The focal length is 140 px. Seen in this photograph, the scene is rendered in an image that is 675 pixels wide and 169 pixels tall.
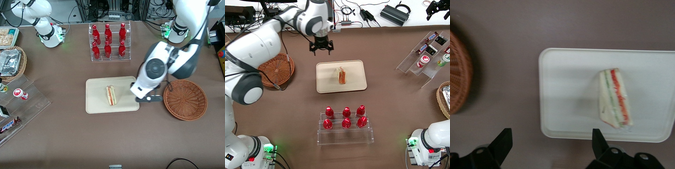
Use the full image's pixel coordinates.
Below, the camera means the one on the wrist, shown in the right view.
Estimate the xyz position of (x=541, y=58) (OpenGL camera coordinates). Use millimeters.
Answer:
(-58, 74, -358)

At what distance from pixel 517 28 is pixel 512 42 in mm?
38

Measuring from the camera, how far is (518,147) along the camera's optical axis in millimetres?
451

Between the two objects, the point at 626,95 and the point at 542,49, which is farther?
the point at 542,49

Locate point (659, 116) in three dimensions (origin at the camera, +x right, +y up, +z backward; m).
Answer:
(0.275, -0.087, -0.388)

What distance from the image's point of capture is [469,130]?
1.446 feet

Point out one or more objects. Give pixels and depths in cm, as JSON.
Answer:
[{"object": "sandwich", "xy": [614, 98], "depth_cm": 31.4}]

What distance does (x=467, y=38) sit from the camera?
355 mm

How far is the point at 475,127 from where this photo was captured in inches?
17.20

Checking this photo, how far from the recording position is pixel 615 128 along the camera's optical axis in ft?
1.340

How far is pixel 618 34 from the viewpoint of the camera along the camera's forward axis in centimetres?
33.2

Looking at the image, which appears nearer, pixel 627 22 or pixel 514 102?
pixel 627 22

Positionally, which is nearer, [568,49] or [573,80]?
[568,49]

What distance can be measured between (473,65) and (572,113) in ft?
1.004

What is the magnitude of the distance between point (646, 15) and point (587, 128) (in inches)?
13.13

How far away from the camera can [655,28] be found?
0.323 m

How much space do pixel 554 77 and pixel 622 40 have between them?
19.5 centimetres

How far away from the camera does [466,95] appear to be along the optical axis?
34.3 cm
